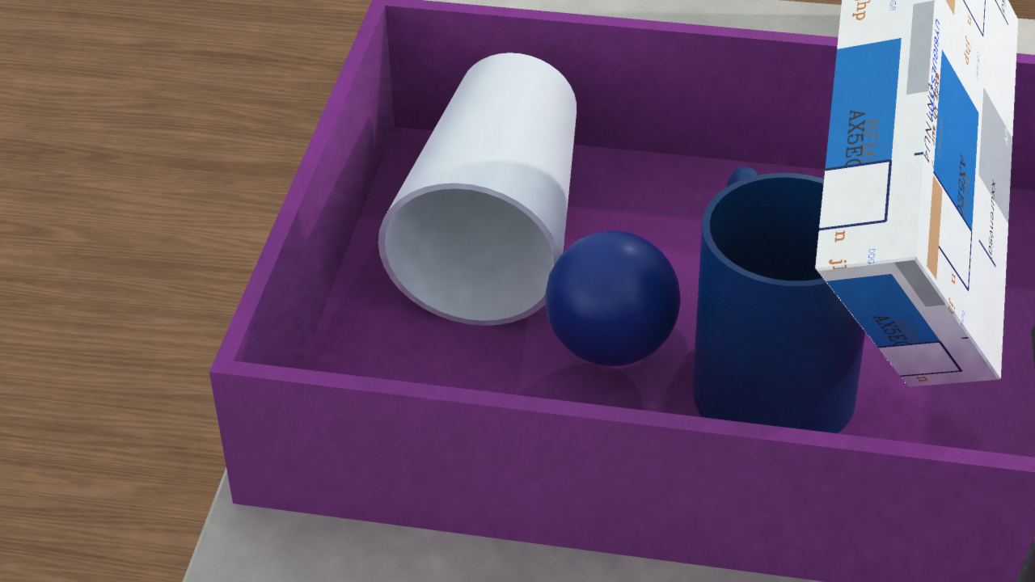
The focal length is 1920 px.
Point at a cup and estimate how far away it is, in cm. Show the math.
Position in the image: (478, 232)
Endpoints: (444, 318), (534, 57)
Size in the image = √((534 - 444)² + (318 - 57)²) = 276 px
Actual size ≈ 13.0 cm
Depth = focal length × actual size / size in the image = 1920 × 13.0 / 276 = 90.4 cm
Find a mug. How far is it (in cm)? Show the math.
Position in the image: (770, 322)
Endpoints: (697, 294), (842, 302)
Size in the image = √((842 - 697)² + (302 - 294)²) = 145 px
Actual size ≈ 6.0 cm
Depth = focal length × actual size / size in the image = 1920 × 6.0 / 145 = 79.4 cm
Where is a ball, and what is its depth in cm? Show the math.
Position in the image: (612, 298)
Endpoints: (565, 251), (660, 346)
Size in the image = √((660 - 565)² + (346 - 251)²) = 134 px
Actual size ≈ 5.5 cm
Depth = focal length × actual size / size in the image = 1920 × 5.5 / 134 = 78.8 cm
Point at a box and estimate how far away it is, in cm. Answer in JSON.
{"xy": [922, 182], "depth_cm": 68.5}
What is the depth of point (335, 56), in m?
2.628
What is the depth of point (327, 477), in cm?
76.0
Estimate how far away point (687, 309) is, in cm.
85.8
